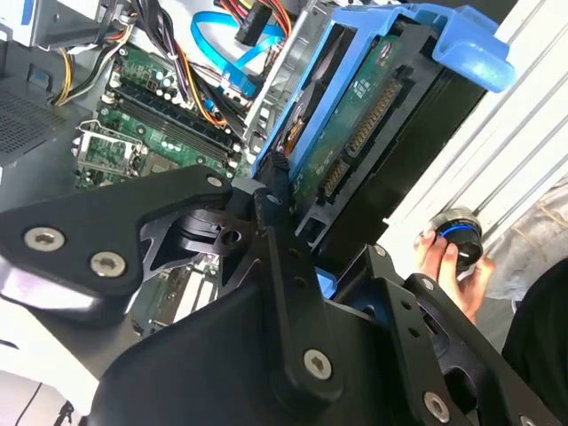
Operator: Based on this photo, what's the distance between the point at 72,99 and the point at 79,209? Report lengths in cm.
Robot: 40.2 cm.
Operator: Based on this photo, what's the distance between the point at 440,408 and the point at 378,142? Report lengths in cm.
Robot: 7.7 cm.
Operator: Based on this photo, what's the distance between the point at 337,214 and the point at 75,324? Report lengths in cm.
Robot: 8.7 cm.
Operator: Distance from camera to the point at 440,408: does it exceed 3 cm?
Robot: Yes.
